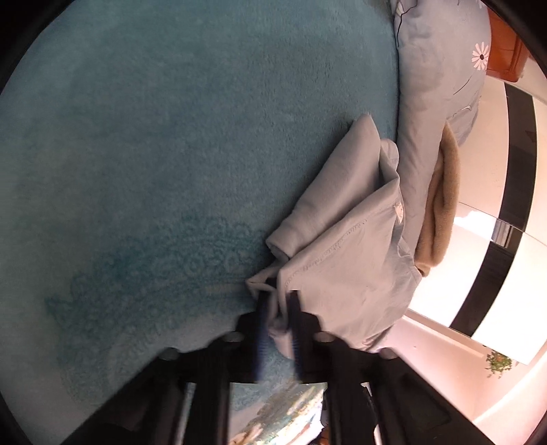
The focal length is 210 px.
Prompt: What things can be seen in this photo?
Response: A blue-green fabric surface, a crumpled grey cloth, a tan fuzzy cloth, white panels with dark sections, and the dark gripper fingers.

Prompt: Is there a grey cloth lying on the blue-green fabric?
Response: Yes, there is.

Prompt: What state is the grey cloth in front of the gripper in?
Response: It is loosely folded and crumpled.

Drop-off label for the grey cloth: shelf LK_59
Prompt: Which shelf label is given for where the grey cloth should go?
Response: LK_59

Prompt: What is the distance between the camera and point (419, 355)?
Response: approx. 2029 millimetres

